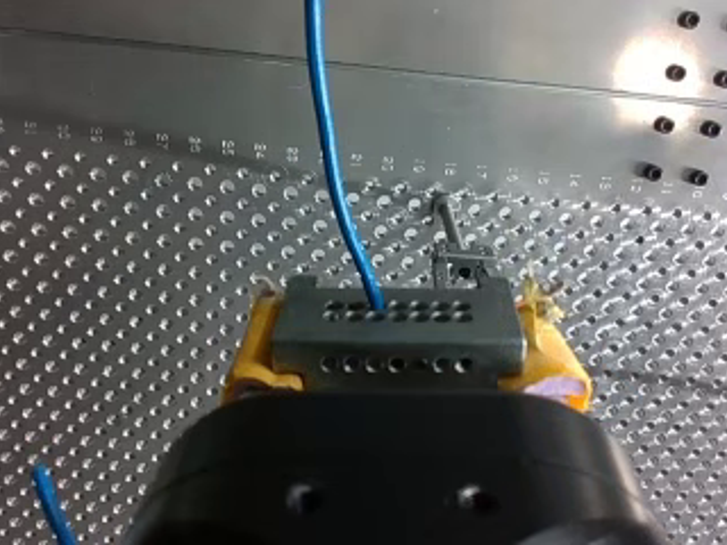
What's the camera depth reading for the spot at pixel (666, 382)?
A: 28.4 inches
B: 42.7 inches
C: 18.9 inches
C
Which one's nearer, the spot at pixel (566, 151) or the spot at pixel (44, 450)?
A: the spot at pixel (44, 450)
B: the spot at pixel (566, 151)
B
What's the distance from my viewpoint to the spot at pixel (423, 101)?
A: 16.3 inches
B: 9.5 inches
A
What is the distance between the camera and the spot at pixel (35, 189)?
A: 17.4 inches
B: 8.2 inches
A
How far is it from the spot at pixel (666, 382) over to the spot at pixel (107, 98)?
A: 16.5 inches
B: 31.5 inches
A
